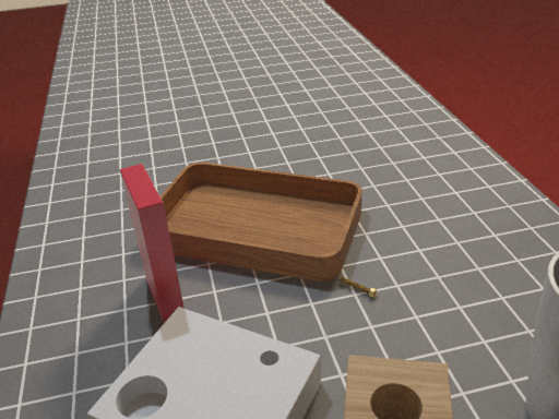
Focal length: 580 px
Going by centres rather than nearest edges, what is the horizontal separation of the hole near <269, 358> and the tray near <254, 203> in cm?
19.7cm
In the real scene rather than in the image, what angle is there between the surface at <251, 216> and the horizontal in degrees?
0°
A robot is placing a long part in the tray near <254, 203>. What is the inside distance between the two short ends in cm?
18.9cm
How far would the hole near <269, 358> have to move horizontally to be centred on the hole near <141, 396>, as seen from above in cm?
8.9cm
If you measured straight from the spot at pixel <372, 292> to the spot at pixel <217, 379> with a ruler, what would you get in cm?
16.1cm
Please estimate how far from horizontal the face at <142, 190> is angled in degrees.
0°
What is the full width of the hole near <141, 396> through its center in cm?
3.4cm
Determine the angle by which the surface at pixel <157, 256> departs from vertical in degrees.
0°
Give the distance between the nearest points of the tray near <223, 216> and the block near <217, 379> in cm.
8.9cm
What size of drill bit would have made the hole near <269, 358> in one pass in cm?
1.4cm
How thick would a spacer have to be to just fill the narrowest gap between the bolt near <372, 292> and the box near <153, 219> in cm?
13.5cm
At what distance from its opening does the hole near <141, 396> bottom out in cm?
1.9cm
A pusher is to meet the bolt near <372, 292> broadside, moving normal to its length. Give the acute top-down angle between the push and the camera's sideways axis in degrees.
52°
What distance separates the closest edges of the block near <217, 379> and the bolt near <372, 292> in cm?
9.8cm
